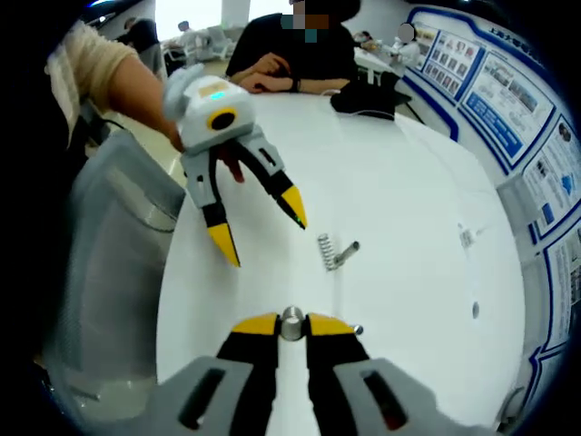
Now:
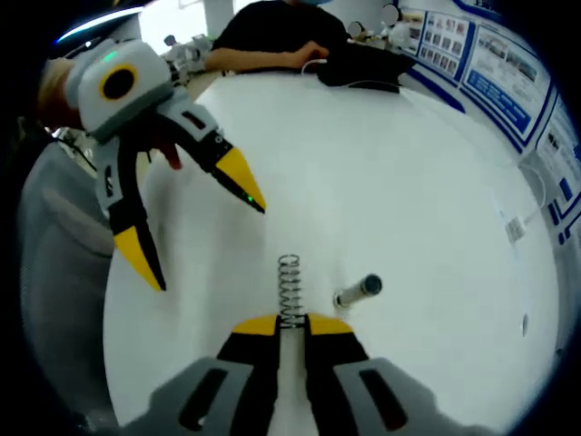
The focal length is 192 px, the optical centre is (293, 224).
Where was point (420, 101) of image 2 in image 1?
[411, 129]
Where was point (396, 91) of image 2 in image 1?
[392, 120]
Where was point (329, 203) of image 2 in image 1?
[334, 207]
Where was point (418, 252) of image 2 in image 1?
[385, 242]
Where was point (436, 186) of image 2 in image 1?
[405, 203]
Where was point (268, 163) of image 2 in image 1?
[297, 177]
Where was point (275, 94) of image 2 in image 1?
[297, 117]
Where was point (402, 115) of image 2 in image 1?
[392, 144]
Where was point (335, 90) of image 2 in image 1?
[343, 115]
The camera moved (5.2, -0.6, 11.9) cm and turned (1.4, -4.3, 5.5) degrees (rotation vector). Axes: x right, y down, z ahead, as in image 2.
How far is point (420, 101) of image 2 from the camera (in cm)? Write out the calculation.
Same point in image 1: (411, 129)
Lens distortion: too large to triangulate
Estimated depth ≈ 37.7 cm
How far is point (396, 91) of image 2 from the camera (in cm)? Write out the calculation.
Same point in image 1: (392, 120)
Lens distortion: too large to triangulate
Estimated depth ≈ 37.3 cm
